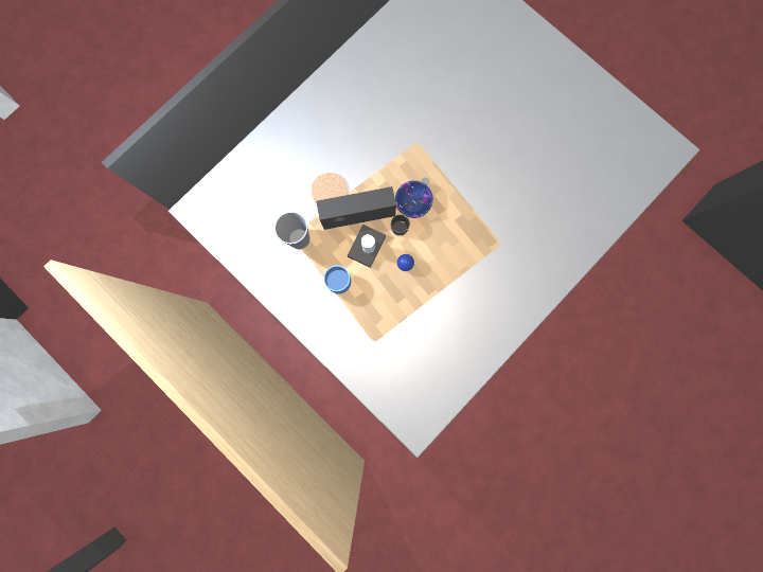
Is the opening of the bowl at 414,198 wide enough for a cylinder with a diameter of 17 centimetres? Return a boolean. False
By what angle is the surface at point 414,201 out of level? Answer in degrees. Around 0 degrees
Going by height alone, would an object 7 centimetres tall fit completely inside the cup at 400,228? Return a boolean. False
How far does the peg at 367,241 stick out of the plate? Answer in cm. Around 6 centimetres
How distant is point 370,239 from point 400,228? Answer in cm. Around 12 centimetres
